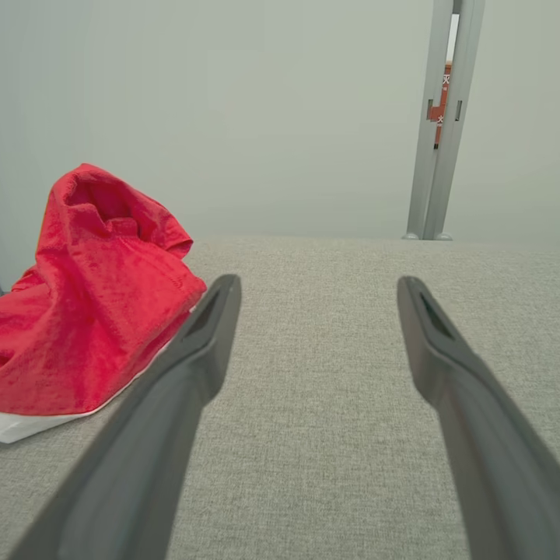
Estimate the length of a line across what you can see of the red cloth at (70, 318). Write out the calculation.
Real size ≈ 18.5 cm
Endpoints: (3, 411), (156, 202)
Apparent size = √((156 - 3)² + (411 - 202)²) = 259 px
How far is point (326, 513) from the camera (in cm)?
19.3
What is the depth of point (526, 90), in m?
0.659
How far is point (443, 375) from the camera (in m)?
0.077
